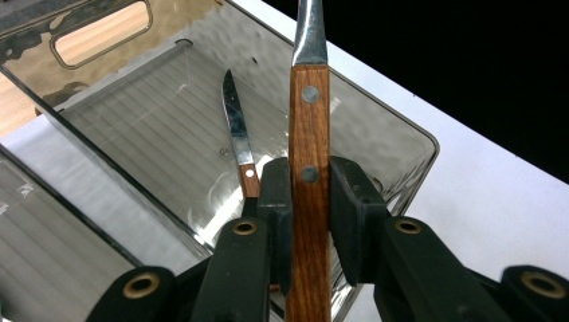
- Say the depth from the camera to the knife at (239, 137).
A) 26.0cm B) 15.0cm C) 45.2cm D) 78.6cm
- A
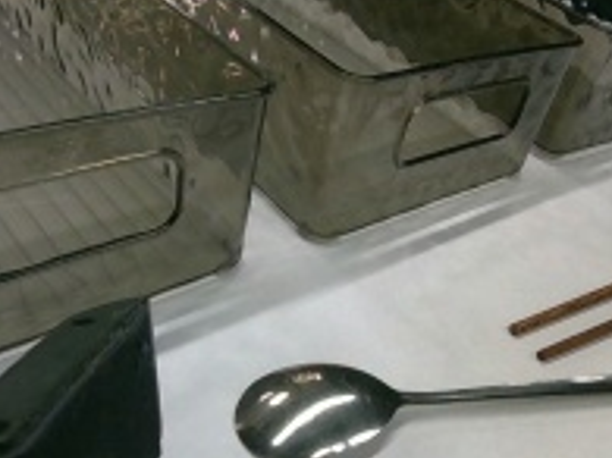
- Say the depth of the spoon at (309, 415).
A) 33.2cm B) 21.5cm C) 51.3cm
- B
